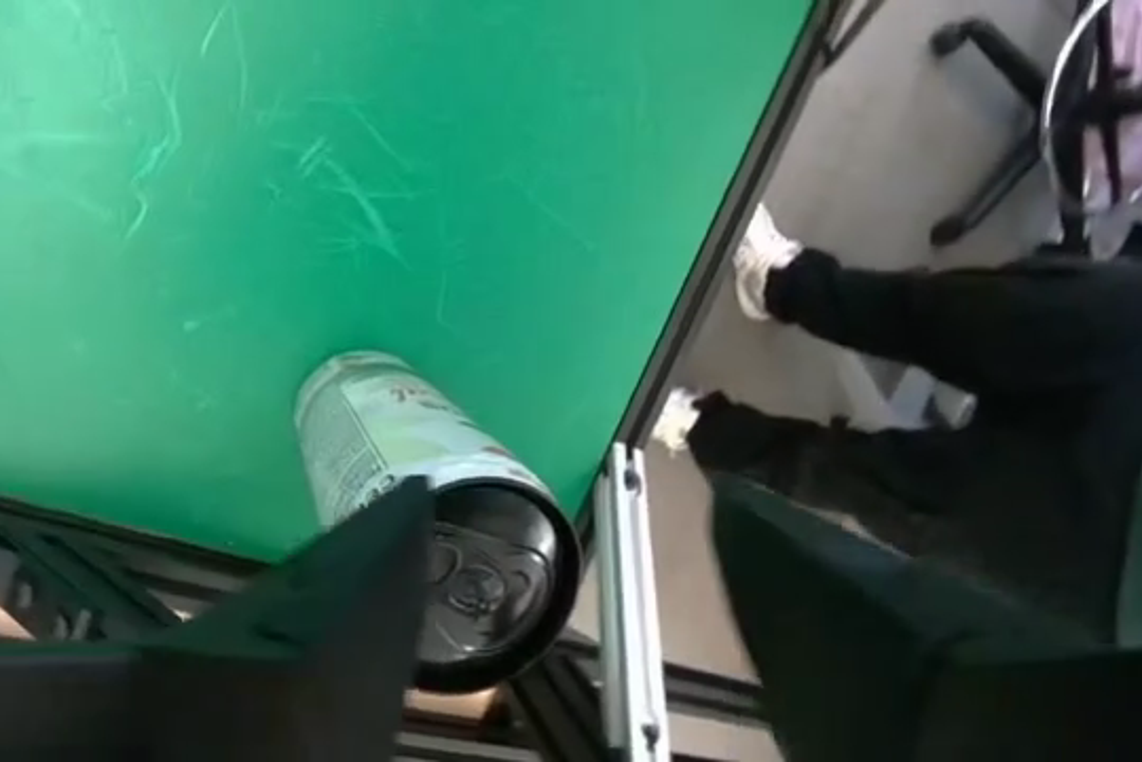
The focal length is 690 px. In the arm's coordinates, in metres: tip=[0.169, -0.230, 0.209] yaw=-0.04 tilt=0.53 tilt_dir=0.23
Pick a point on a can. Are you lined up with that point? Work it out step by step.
Can: at (383, 430)
Where the gripper would land: (298, 350)
Error right in the picture ~ -0.003 m
Error up in the picture ~ -0.006 m
Picture right, in the arm's axes = (cos(yaw), sin(yaw)) = (cos(-0.04), sin(-0.04)) = (0.999, -0.040)
Picture up, in the arm's axes = (-sin(yaw), cos(yaw)) = (0.040, 0.999)
Move = error right * picture right + error up * picture up = -0.003 * (0.999, -0.040) + (-0.006) * (0.040, 0.999) = (-0.003, -0.006) m
Goal = tip + move = (0.169, -0.230) + (-0.003, -0.006) = (0.166, -0.236) m
Distance to move = sqrt((-0.003)**2 + (-0.006)**2) = 0.007 m
Lined up (within 0.02 m)? 0.007 < 0.02, so yes
